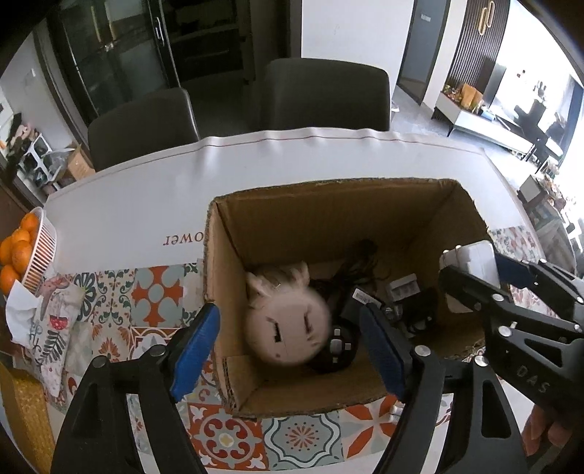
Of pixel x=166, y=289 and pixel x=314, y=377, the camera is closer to pixel x=314, y=377.
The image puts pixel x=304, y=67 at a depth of 46 cm.
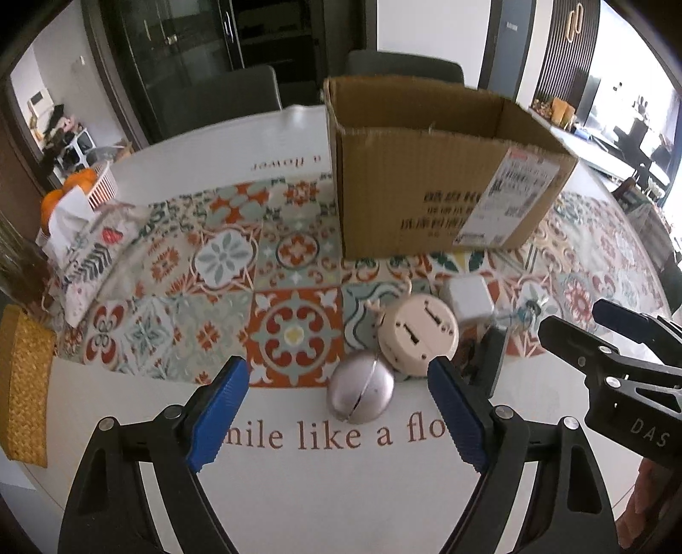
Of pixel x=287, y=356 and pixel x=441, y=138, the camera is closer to pixel x=441, y=138.
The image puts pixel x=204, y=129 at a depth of 50 cm.
